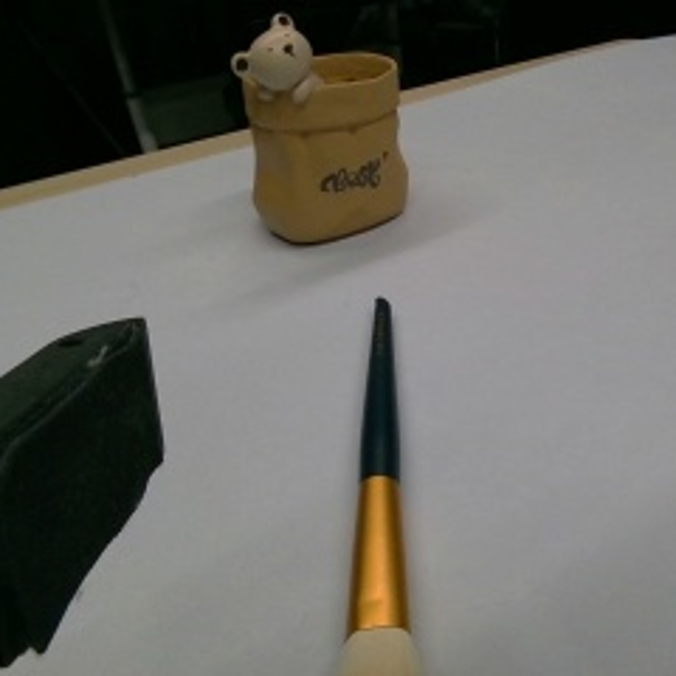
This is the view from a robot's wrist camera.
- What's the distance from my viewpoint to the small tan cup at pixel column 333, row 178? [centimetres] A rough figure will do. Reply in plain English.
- The camera is separated from the small tan cup at pixel column 333, row 178 by 30cm.
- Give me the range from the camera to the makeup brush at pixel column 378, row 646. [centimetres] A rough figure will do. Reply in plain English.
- The camera sees the makeup brush at pixel column 378, row 646 at a depth of 14cm.
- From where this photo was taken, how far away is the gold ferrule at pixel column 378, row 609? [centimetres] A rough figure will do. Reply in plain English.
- Looking through the camera, the gold ferrule at pixel column 378, row 609 is about 15cm away.
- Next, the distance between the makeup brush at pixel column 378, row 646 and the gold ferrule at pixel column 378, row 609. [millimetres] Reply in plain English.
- Measured in 3D, the distance from the makeup brush at pixel column 378, row 646 to the gold ferrule at pixel column 378, row 609 is 9mm.
